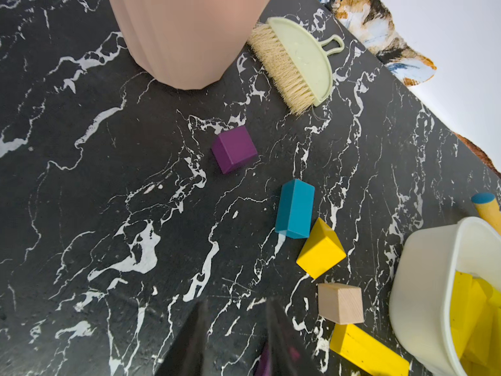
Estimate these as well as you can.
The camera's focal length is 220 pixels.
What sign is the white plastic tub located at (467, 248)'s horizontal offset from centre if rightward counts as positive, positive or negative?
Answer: positive
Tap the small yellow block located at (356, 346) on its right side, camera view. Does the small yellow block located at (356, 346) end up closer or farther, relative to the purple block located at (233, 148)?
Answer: closer
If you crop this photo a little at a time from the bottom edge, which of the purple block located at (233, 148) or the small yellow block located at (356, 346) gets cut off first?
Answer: the small yellow block
